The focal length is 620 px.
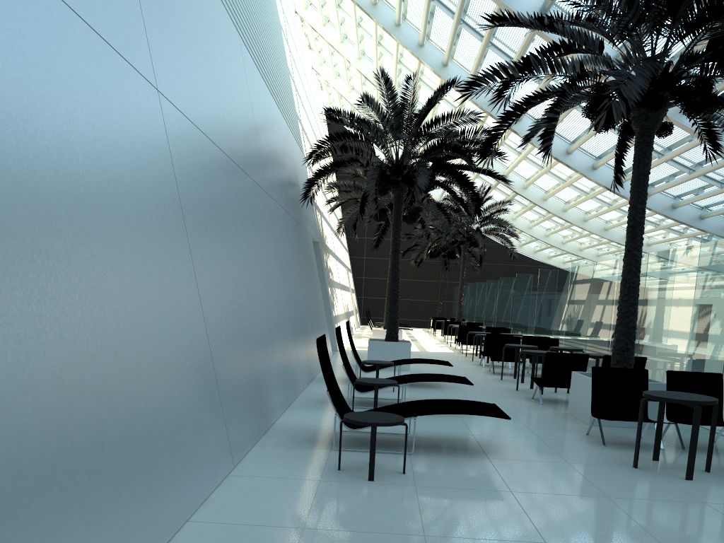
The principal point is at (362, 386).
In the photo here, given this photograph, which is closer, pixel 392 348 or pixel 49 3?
pixel 49 3

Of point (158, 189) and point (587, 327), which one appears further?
point (587, 327)

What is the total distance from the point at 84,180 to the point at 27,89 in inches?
21.7

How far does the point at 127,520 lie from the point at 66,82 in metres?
2.49

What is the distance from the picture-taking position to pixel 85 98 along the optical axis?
371 centimetres

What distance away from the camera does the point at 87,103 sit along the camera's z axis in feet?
12.2

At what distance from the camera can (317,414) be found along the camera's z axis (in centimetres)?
833

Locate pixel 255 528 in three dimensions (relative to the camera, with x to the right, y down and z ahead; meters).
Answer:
(-0.72, 0.96, 4.15)

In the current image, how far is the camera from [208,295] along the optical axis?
18.5 feet

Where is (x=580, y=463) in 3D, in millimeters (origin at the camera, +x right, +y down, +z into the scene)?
(2261, 801, 6389)

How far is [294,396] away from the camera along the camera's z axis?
943cm

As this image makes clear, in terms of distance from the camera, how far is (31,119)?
3.04m

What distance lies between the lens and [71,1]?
3738 mm

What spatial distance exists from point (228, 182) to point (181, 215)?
88.1 inches

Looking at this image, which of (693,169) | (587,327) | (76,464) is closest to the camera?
(76,464)

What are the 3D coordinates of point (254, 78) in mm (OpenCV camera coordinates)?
(-1869, -5328, 10686)

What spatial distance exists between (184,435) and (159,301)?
3.19 feet

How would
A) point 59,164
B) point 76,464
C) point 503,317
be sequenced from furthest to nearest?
point 503,317 → point 59,164 → point 76,464

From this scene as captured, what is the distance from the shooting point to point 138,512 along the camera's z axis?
350 cm

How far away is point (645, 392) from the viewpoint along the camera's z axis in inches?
248

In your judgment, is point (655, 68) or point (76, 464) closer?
point (76, 464)

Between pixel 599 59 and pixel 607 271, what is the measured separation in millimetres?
4614

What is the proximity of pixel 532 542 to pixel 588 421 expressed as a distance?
4898 millimetres
